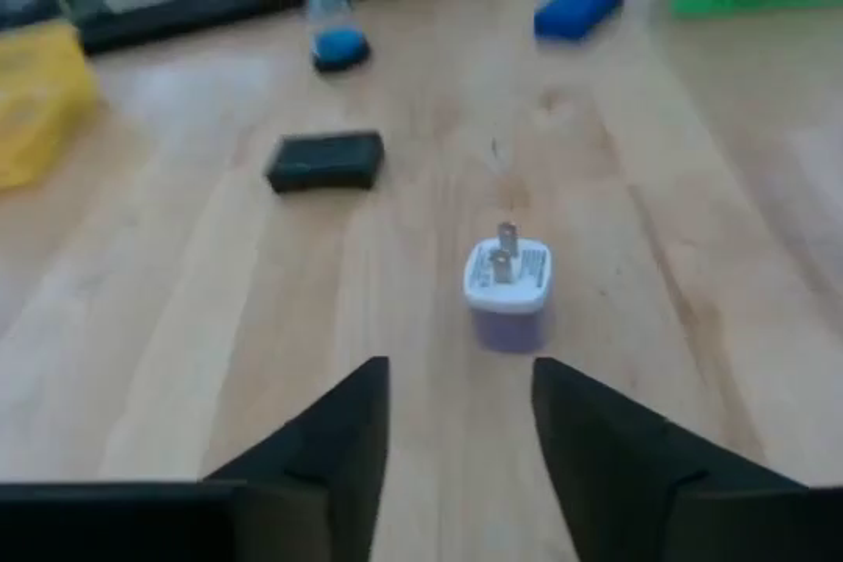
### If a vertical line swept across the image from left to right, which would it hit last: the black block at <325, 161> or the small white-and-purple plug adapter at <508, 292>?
the small white-and-purple plug adapter

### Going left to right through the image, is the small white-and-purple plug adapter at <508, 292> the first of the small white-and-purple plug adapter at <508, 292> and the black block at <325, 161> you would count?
no

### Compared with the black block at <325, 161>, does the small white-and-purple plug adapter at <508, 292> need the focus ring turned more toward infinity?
no

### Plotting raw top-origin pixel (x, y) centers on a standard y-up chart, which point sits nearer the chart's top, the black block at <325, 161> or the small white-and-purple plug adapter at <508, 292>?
the small white-and-purple plug adapter

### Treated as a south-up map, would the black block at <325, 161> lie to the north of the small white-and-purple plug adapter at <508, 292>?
no

